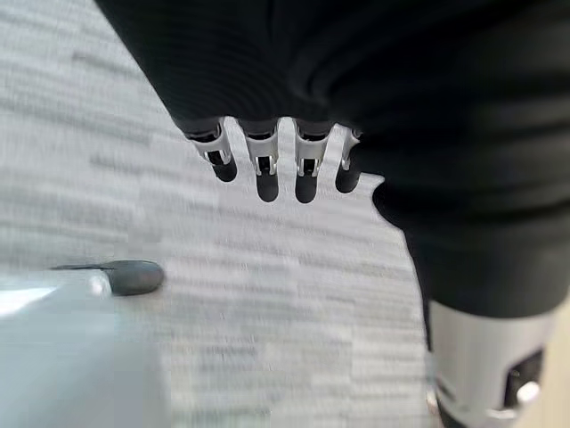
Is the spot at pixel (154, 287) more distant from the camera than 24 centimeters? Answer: yes
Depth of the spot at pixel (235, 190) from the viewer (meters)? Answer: 0.545 meters
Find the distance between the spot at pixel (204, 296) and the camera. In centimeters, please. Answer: 51.6 centimeters
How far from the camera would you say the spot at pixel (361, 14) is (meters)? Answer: 0.043 meters
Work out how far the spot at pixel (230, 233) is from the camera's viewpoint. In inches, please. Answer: 21.2 inches
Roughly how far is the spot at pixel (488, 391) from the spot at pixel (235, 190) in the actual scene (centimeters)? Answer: 51.7 centimeters
